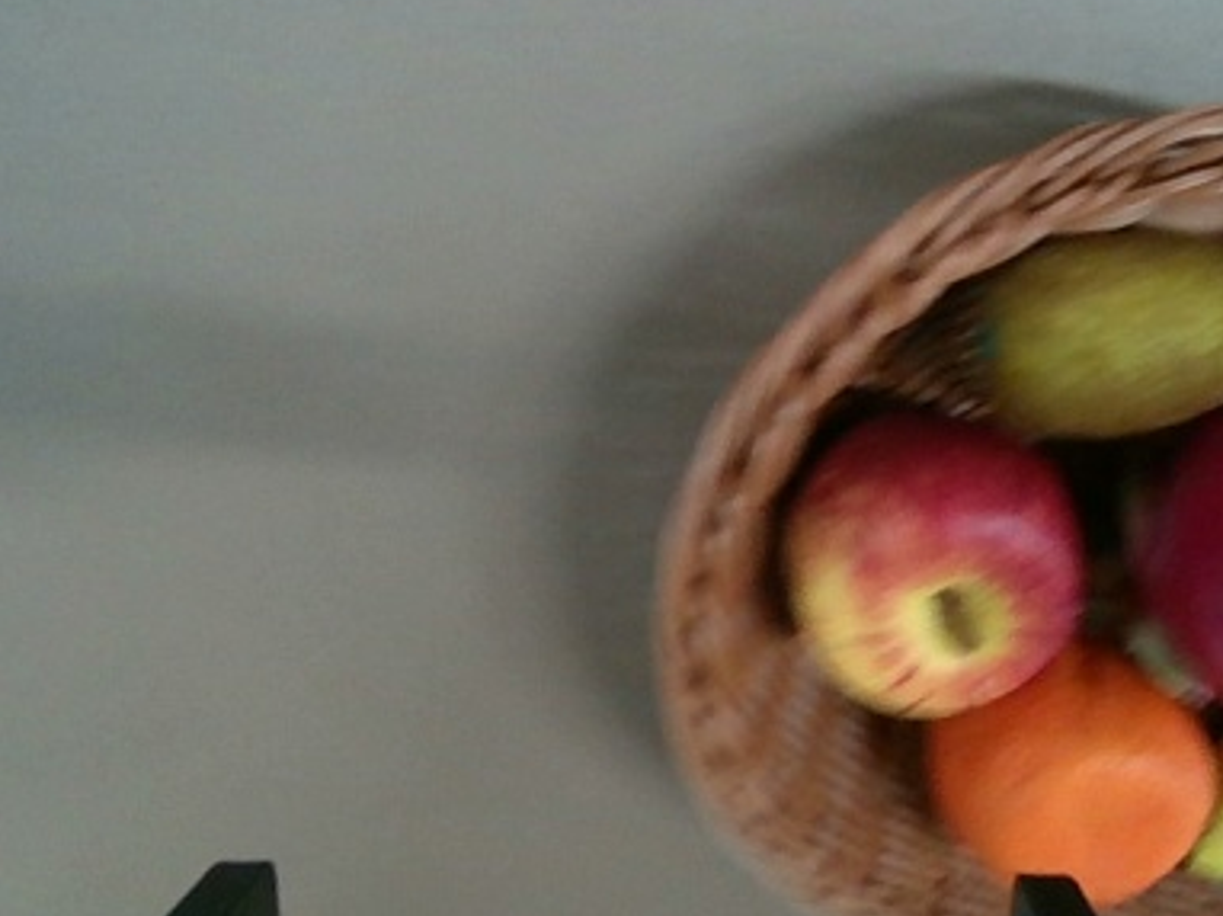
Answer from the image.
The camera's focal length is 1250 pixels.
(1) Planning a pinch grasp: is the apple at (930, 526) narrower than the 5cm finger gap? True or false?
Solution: False.
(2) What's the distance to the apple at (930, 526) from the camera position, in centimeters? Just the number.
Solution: 27.7
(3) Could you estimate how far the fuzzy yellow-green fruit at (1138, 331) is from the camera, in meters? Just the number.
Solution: 0.264
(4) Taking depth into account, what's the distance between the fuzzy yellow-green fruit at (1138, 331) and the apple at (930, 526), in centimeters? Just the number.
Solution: 6.1
